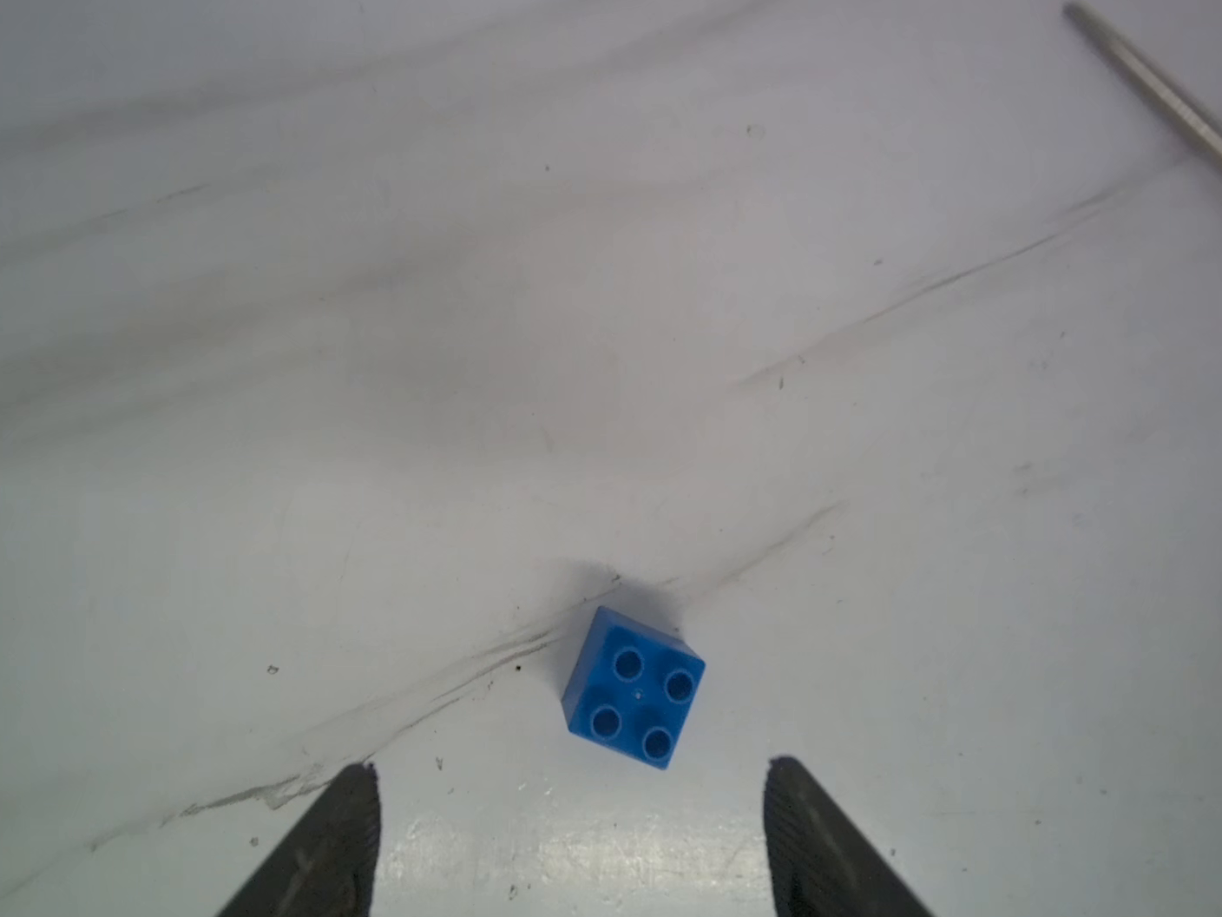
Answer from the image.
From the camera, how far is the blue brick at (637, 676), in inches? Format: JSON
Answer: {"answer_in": 6.3}
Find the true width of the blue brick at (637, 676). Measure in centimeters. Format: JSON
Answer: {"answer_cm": 3.4}
